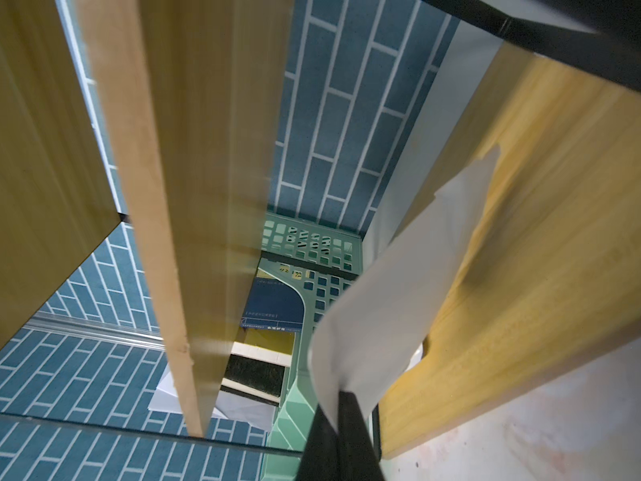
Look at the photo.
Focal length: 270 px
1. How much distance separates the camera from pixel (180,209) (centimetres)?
8.2 centimetres.
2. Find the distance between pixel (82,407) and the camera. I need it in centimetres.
65.3 centimetres.
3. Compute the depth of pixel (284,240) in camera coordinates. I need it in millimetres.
466 millimetres.
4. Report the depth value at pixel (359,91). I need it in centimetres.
38.3 centimetres.
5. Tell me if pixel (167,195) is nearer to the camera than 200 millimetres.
Yes.
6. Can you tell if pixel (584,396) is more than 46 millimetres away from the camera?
Yes.
